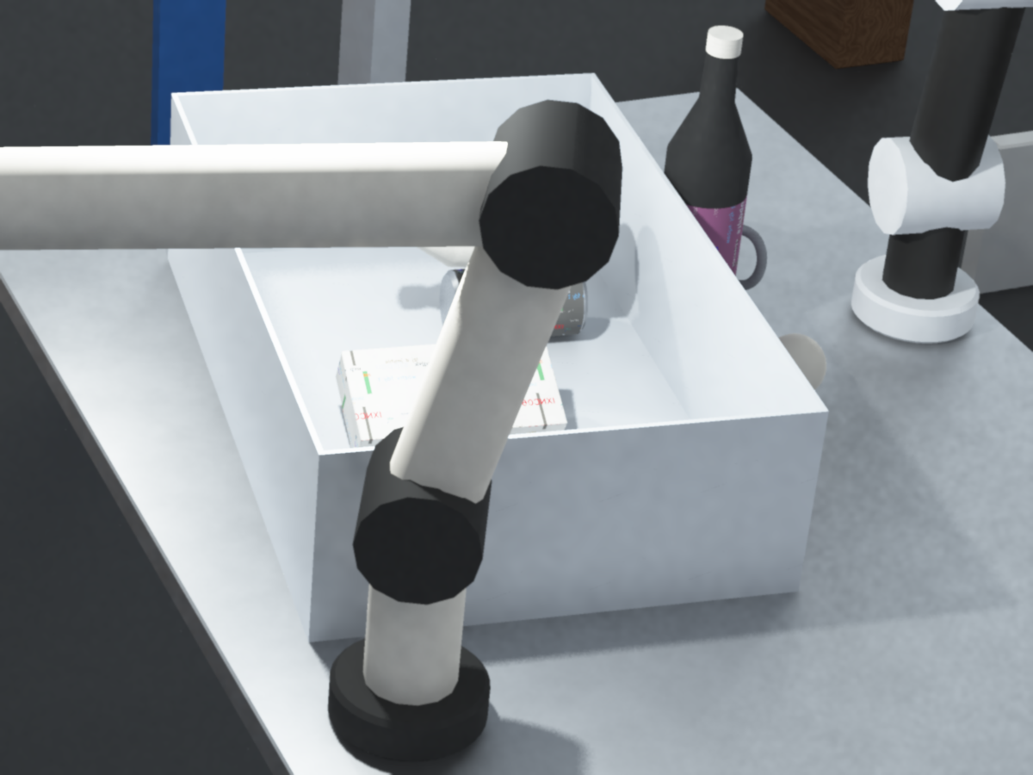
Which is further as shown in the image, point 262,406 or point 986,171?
point 986,171

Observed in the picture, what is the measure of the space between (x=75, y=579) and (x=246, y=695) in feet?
5.621

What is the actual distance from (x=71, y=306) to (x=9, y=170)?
2.249ft

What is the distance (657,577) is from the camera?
220.5 cm

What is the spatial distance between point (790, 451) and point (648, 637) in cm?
18.1

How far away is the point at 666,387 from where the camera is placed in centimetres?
249.8

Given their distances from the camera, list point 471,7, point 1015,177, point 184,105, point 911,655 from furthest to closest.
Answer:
point 471,7 > point 1015,177 > point 184,105 > point 911,655

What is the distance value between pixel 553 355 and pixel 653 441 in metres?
0.409

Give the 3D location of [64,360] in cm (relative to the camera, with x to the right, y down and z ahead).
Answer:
(-39.3, -2.4, 245.8)

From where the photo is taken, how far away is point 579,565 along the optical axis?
7.141 ft

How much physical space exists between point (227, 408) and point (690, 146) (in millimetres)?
463

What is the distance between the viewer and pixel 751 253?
2.731m

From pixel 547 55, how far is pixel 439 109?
106.13 inches

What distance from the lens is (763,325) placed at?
7.454 ft

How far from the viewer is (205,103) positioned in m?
2.548

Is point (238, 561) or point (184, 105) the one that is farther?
point (184, 105)

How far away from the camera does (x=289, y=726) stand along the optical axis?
6.739 feet

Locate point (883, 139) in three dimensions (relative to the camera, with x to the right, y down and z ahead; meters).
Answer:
(0.334, -0.225, 2.572)

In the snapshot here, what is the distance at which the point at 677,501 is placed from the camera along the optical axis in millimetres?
2170

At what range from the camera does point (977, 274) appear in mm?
4604

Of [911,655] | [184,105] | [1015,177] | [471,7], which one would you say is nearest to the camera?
[911,655]

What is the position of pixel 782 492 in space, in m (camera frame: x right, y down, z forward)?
(0.207, 0.082, 2.195)

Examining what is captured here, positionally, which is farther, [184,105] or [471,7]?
[471,7]
